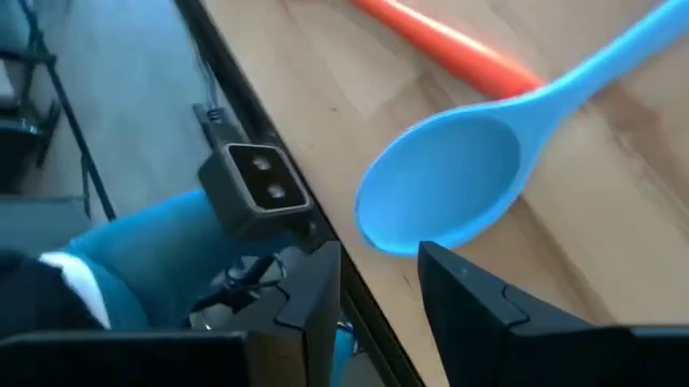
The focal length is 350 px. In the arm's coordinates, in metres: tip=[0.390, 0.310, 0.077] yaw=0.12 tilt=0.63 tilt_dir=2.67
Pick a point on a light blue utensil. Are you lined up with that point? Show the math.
Light blue utensil: pixel (444, 182)
Where the gripper would land if lowered vertically: (447, 228)
Error right in the image: about -0.001 m
Error up in the image: about 0.022 m
Image right, in the arm's axes = (cos(yaw), sin(yaw)) = (cos(0.12), sin(0.12)) = (0.993, 0.120)
Image up, in the arm's axes = (-sin(yaw), cos(yaw)) = (-0.120, 0.993)
Move = error right * image right + error up * image up = -0.001 * (0.993, 0.120) + 0.022 * (-0.120, 0.993) = (-0.004, 0.022) m
Goal = tip + move = (0.390, 0.310) + (-0.004, 0.022) = (0.386, 0.332) m
Length of the move = sqrt((-0.004)^2 + 0.022^2) = 0.022 m
Lined up (within 0.02 m)? 0.022 >= 0.02, so no
